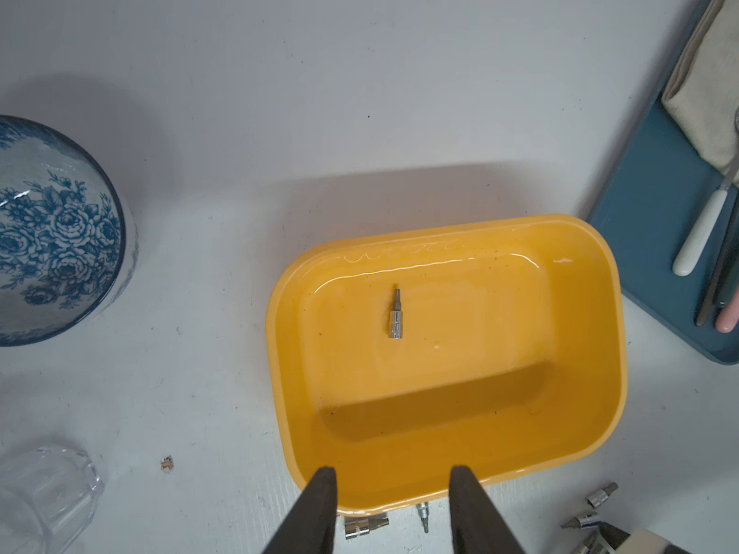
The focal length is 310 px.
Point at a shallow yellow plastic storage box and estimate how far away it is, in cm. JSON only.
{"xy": [495, 391], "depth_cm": 27.8}
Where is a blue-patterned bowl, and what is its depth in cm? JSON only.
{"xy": [22, 238], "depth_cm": 20.6}
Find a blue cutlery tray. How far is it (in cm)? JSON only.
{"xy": [662, 182], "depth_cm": 30.9}
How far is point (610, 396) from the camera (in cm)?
23.5
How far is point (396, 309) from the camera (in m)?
0.258
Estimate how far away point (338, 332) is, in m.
0.258
